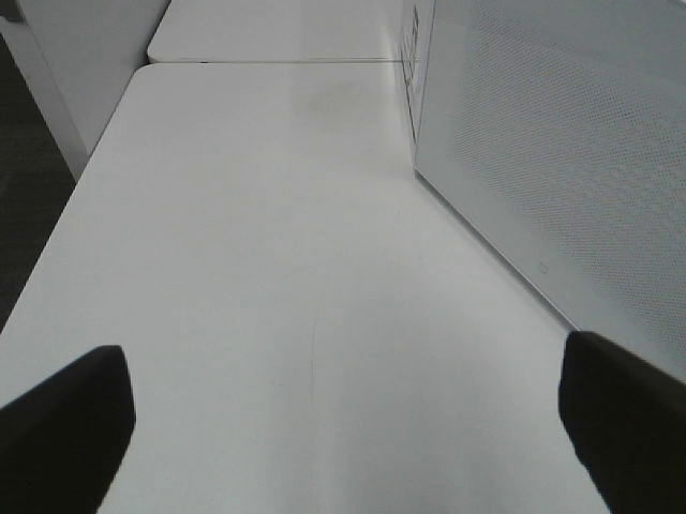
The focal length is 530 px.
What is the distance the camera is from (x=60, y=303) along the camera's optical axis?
0.444 m

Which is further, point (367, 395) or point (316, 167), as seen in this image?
point (316, 167)

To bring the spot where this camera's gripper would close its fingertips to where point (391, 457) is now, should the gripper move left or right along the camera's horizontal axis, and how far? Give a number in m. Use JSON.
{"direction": "right", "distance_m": 0.034}

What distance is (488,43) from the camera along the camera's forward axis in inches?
14.87

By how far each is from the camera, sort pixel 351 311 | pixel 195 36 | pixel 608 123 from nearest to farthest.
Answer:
1. pixel 608 123
2. pixel 351 311
3. pixel 195 36

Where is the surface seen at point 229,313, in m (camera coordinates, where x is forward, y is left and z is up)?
(0.433, 0.091, -0.065)

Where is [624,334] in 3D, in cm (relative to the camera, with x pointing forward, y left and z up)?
(36.3, -19.3, -6.9)

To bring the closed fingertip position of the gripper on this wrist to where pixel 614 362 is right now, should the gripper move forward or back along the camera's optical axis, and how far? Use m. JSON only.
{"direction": "back", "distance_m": 0.020}

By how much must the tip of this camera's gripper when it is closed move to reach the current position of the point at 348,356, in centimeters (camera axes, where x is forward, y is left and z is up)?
(28.3, -0.6, -6.2)

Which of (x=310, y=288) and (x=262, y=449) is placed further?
(x=310, y=288)

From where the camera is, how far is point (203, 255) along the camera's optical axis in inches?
18.77

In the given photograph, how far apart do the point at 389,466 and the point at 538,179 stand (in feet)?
0.733

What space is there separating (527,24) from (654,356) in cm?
22.8

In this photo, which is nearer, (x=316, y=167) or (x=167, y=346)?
(x=167, y=346)

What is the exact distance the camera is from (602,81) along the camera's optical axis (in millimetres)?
306

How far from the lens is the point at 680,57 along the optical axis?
0.857ft

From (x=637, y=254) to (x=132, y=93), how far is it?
579mm

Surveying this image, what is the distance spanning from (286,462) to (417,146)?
311 mm

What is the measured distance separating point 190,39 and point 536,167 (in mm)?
552

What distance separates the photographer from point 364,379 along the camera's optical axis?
1.280 feet

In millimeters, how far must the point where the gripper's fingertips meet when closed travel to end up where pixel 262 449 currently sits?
267

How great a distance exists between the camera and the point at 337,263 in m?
0.466

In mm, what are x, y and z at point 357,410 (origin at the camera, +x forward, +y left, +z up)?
(374, -12, -125)

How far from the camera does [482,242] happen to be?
48.0cm

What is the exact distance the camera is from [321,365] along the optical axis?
39.8cm

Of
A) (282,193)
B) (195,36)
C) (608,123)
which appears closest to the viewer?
(608,123)
